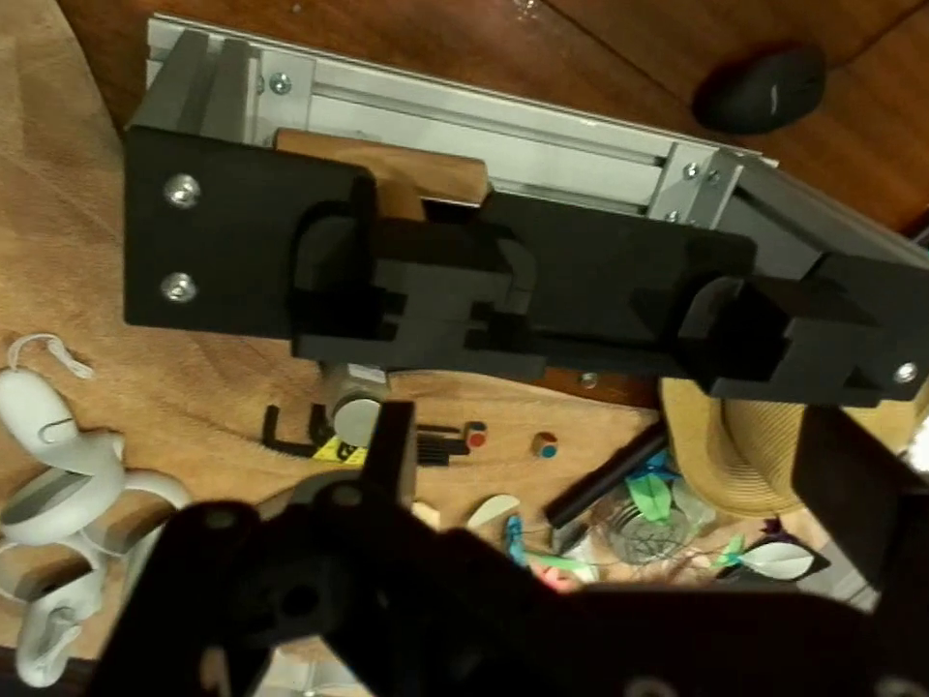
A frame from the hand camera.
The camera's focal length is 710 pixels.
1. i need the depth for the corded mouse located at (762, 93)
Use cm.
55.2 cm
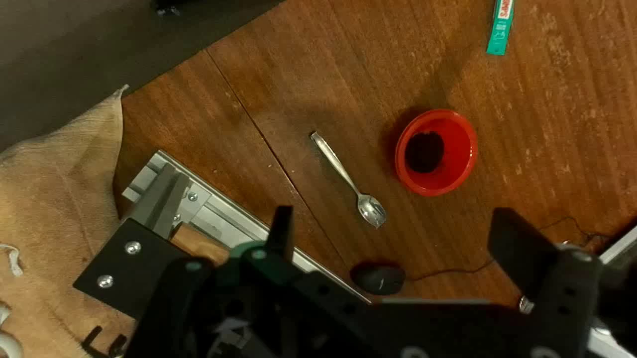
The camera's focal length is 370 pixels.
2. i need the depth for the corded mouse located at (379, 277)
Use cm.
68.0 cm
